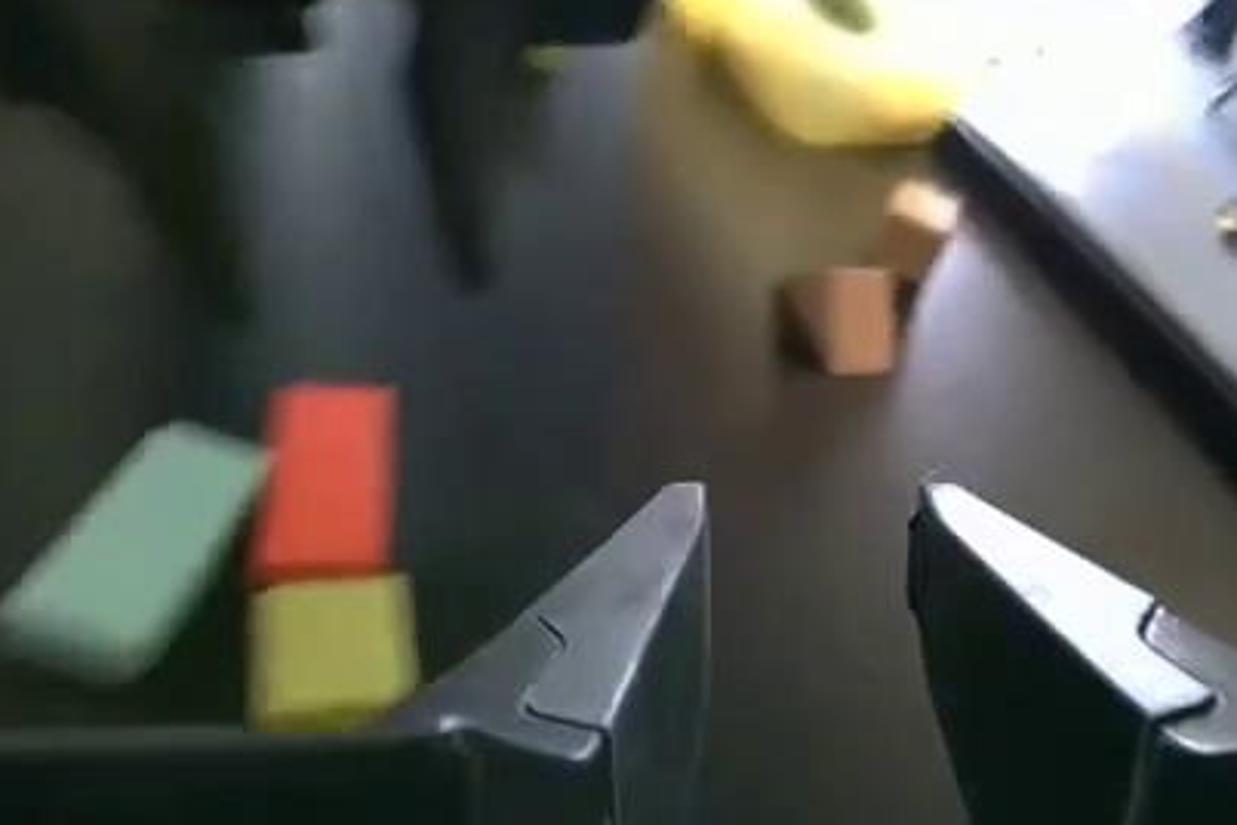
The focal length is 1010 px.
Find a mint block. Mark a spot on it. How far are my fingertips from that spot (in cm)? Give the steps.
Where the fingertips would meet: at (828, 523), depth: about 10.9 cm
Mint block: at (130, 552), depth: about 23.6 cm
Forward = object depth - fingertip depth = 23.6 - 10.9 = 12.7 cm
Right of the fingertips: about -15.3 cm
Down from the fingertips: about 2.9 cm
Total distance = sqrt(forward^2 + right^2 + down^2) = sqrt(12.7^2 + (-15.3)^2 + 2.9^2) = 20.1 cm
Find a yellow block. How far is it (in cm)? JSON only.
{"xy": [333, 644], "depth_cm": 22.2}
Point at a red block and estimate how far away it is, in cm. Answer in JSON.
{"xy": [327, 475], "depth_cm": 26.8}
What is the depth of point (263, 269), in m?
0.340
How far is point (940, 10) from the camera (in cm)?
57.1
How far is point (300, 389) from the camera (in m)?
0.285
